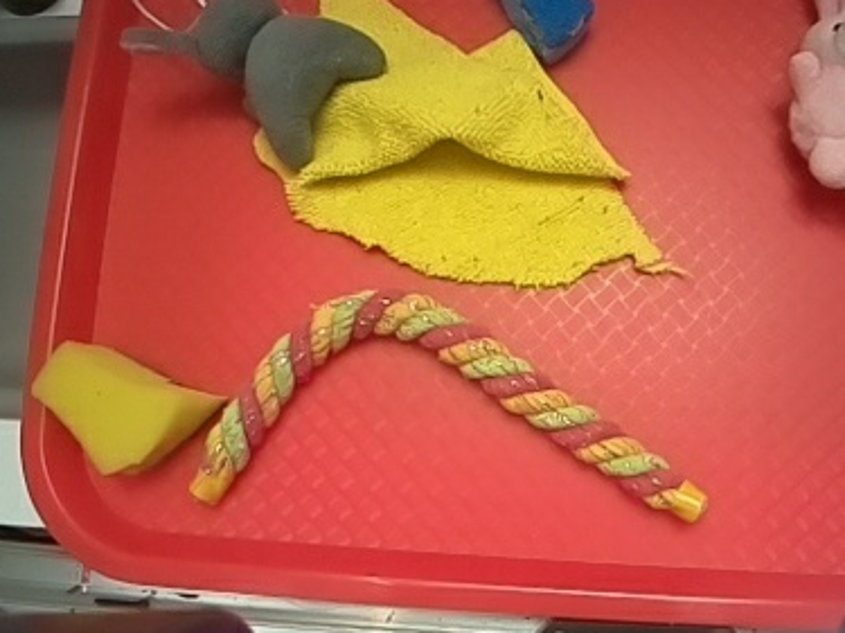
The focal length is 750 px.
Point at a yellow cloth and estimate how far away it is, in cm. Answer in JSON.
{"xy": [458, 165], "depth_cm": 29.4}
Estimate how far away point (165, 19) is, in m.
0.312
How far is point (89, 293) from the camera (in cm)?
30.1
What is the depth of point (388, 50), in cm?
29.7
